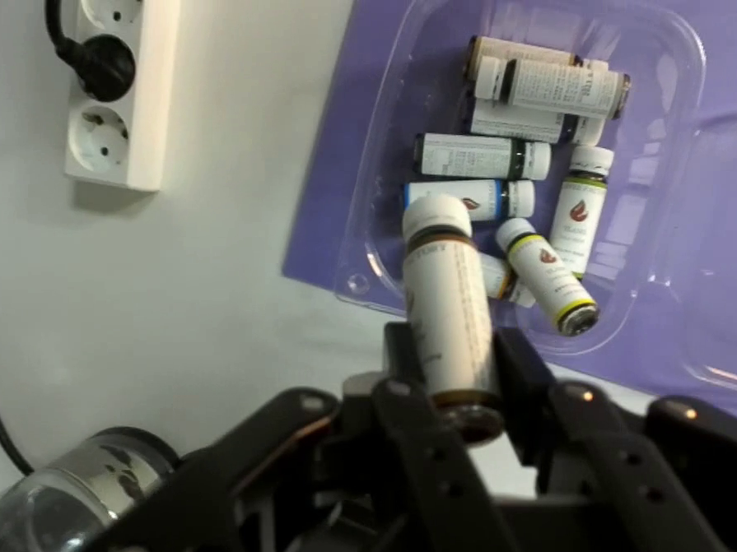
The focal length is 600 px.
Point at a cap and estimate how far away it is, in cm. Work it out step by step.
Pixel: (591, 157)
Edges: (573, 156), (612, 163)
Span in pixels = sqrt((612 - 573)^2 + (163 - 156)^2) = 40 px
Physical span ≈ 2.2 cm
Depth = focal length * physical span / span in pixels = 600 * 2.2 / 40 = 33.0 cm
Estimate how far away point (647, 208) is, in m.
0.361
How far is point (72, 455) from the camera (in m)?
0.406
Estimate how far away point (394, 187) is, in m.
0.386
